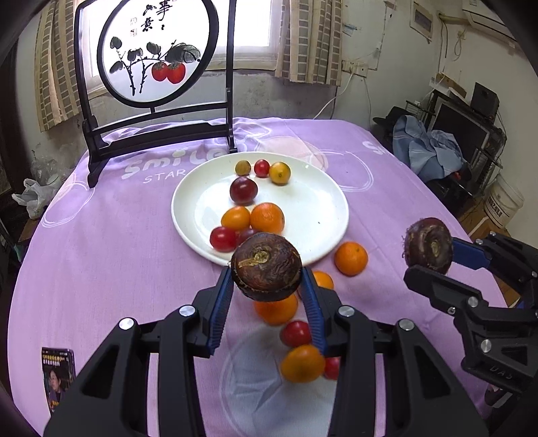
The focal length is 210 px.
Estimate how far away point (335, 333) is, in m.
0.068
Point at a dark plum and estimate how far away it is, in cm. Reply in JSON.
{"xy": [243, 191], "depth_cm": 29.1}
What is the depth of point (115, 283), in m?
0.205
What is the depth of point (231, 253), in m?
0.241
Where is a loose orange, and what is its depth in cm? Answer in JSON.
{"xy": [350, 259], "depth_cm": 23.1}
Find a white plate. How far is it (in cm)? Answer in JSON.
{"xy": [313, 208], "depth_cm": 31.6}
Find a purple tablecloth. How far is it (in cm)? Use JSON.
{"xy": [111, 235], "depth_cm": 25.3}
